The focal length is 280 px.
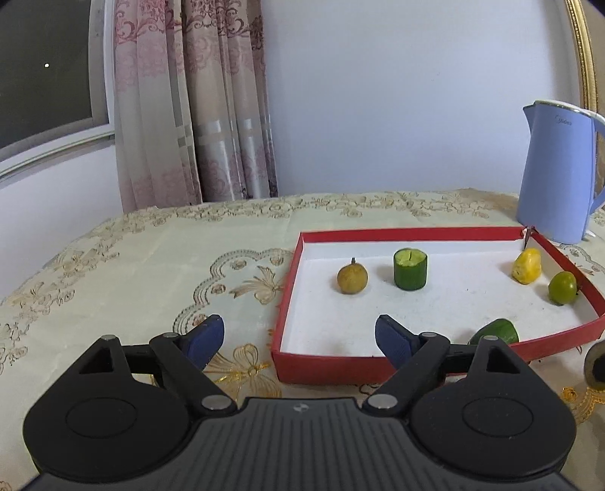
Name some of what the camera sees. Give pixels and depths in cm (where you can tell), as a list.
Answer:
- yellow fruit [526,265]: 23.9 cm
- green round fruit [562,287]
- cucumber stub [410,268]: 25.2 cm
- brown longan [351,278]: 26.4 cm
- red tray [415,233]: 32.2 cm
- cream embroidered cloth [132,264]: 37.2 cm

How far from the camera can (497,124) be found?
809mm

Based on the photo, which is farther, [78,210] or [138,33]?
[78,210]

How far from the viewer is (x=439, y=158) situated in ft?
3.228

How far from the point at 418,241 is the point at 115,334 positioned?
0.359 meters

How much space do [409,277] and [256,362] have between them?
0.523 feet

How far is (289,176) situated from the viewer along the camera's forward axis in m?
1.294

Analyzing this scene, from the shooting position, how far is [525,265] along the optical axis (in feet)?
0.789

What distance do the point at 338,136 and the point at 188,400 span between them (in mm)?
1195

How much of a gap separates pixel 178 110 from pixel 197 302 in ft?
2.303

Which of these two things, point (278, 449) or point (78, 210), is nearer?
point (278, 449)

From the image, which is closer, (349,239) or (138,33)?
(349,239)

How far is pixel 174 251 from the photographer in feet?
1.297

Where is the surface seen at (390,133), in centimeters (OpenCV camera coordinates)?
(36.0, -46.9, 102.3)

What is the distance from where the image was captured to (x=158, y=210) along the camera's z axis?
1.994 ft

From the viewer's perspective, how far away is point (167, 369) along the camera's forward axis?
0.237ft

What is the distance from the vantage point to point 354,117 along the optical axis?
105.3 cm

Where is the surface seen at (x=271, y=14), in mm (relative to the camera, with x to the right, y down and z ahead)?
(-133, -1073, 945)
